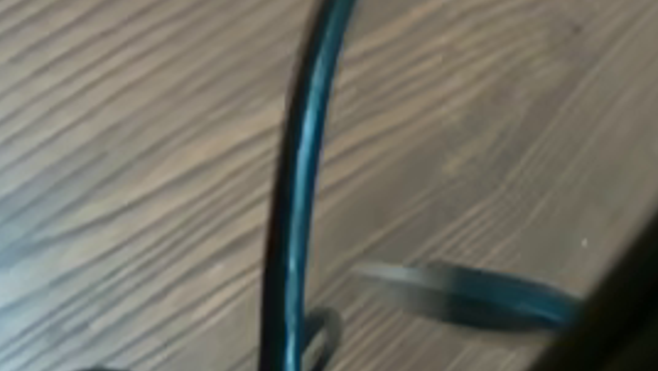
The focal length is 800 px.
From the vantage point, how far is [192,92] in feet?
1.012

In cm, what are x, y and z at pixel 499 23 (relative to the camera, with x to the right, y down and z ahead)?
(8.9, -8.5, 43.3)

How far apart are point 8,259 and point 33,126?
0.048 metres

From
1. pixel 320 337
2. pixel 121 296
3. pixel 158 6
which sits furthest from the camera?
pixel 158 6

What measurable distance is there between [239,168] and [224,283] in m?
0.048

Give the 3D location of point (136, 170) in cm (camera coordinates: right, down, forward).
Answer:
(-6.9, -0.5, 28.2)

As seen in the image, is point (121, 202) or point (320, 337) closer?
point (121, 202)

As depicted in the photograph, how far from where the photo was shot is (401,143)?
0.358 meters

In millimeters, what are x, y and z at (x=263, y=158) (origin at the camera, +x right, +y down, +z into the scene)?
(-26, -10, 314)

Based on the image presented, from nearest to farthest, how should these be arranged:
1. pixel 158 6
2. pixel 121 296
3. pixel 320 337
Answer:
pixel 121 296
pixel 320 337
pixel 158 6

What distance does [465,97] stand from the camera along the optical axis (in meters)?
0.394

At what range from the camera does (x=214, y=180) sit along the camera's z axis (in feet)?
0.976

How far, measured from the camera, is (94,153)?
276 mm

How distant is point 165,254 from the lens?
0.274 m

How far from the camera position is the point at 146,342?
257 millimetres

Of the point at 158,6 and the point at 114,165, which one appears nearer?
the point at 114,165

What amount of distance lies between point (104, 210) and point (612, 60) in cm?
32.9

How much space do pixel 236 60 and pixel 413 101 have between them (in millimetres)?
90

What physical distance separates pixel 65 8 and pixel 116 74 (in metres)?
0.031

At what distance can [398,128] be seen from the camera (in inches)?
14.23

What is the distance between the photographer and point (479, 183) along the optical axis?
1.231 feet

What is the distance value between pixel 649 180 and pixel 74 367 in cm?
33.4
